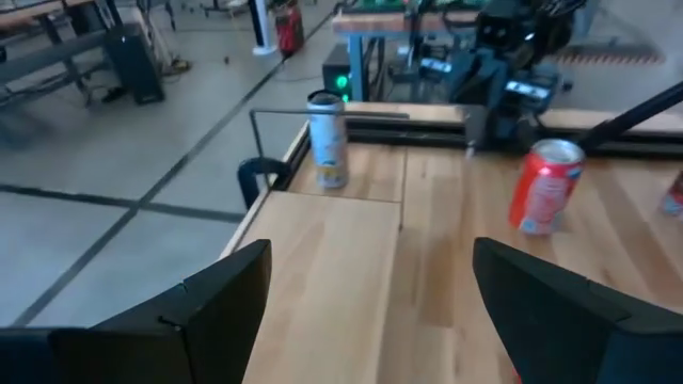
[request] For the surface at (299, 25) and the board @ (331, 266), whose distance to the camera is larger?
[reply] surface at (299, 25)
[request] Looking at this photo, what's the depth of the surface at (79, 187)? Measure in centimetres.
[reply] 218.6
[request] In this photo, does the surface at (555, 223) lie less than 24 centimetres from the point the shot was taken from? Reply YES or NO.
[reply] NO
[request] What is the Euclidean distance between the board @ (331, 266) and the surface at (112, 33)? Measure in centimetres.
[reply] 364.9
